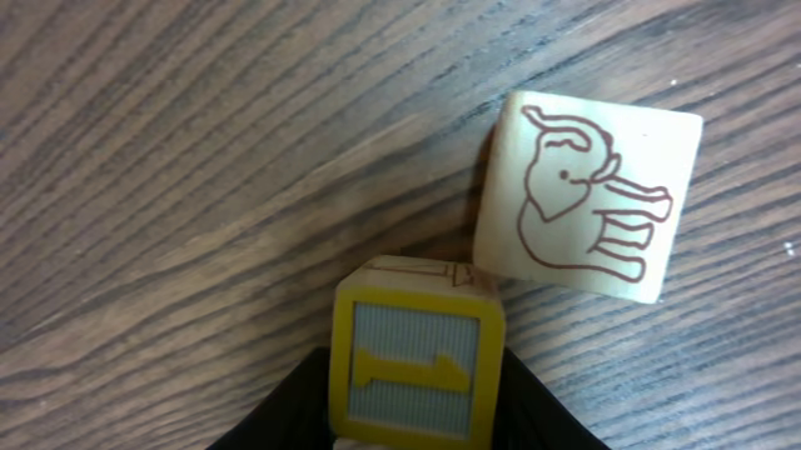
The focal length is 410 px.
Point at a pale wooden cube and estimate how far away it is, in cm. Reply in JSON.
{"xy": [588, 176], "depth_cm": 6.3}
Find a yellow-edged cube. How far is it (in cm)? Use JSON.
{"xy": [418, 311], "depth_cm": 7.3}
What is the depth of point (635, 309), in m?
0.092
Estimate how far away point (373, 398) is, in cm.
7.4
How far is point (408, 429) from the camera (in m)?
0.073
